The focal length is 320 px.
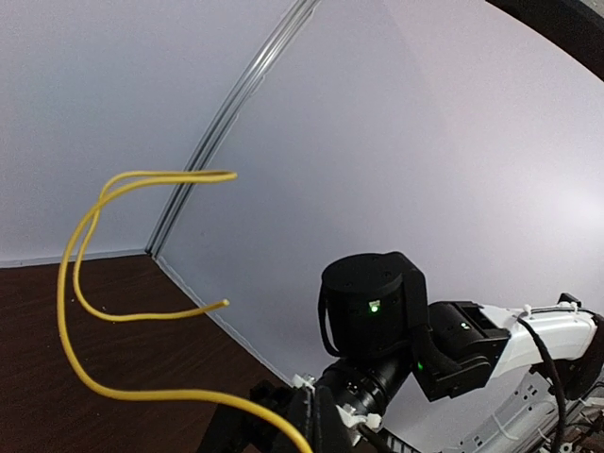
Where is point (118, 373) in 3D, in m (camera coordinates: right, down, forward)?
(-0.278, 0.199, 0.375)

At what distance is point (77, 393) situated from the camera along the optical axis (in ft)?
0.98

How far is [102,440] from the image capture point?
269 millimetres

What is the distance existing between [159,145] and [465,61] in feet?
2.17

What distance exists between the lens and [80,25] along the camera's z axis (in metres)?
0.29

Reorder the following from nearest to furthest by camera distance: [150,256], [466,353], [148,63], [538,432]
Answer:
[466,353]
[148,63]
[538,432]
[150,256]

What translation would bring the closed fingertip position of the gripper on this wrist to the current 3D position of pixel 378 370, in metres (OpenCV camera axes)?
(0.051, 0.048, 0.128)

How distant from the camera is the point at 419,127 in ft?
1.90

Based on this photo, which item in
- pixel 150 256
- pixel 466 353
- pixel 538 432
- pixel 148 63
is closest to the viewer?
pixel 466 353

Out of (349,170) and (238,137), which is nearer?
(349,170)

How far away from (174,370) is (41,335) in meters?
0.22

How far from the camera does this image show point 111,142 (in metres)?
0.48

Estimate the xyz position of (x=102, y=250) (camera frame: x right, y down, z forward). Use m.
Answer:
(-0.458, 0.032, 0.600)

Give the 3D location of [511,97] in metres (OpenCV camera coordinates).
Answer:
(0.413, -0.282, 0.518)

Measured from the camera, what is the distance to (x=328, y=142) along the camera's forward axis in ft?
2.07

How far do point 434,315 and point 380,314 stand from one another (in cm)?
8.8

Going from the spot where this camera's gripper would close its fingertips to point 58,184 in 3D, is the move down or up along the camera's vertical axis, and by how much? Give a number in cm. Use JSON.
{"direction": "up", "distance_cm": 14.0}

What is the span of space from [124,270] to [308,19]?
0.70 metres

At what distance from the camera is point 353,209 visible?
0.62m

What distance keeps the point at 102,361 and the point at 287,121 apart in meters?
0.58

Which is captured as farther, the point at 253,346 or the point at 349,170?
the point at 253,346

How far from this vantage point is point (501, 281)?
538 mm

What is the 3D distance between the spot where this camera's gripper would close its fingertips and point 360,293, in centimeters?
11.0

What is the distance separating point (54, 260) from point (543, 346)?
29.30 inches

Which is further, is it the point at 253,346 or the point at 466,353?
the point at 253,346

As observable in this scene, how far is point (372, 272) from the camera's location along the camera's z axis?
0.22 m

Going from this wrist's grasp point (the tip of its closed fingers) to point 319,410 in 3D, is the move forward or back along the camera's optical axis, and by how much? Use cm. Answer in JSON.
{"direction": "back", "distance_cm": 1.7}
